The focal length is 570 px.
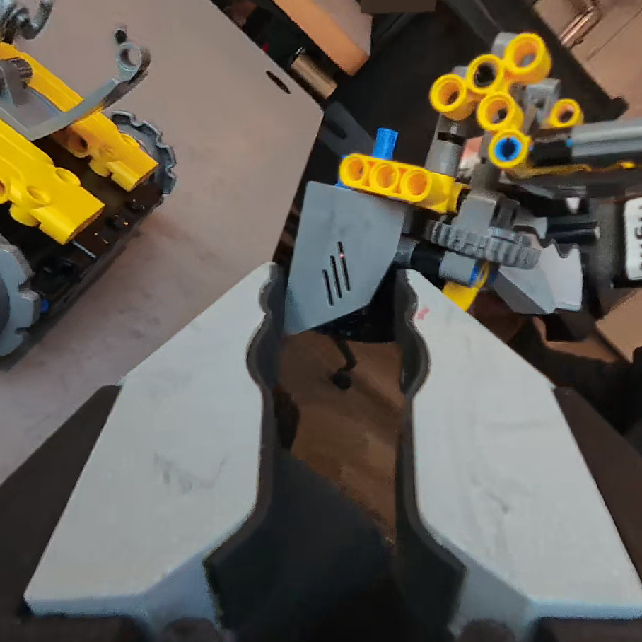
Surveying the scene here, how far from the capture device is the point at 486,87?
117 millimetres

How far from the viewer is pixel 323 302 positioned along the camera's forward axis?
0.141 metres

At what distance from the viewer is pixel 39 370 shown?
6.46 inches

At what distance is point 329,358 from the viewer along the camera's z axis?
5.913 feet

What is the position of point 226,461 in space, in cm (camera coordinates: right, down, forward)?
(-1.3, 2.0, 8.0)

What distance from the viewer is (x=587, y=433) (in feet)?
0.274

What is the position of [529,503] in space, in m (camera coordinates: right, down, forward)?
(0.027, 0.024, 0.073)

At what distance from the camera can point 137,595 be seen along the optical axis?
6.4 cm

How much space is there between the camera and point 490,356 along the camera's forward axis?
0.326 feet

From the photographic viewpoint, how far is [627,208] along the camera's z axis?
0.906 feet

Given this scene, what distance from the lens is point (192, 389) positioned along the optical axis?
0.094 meters
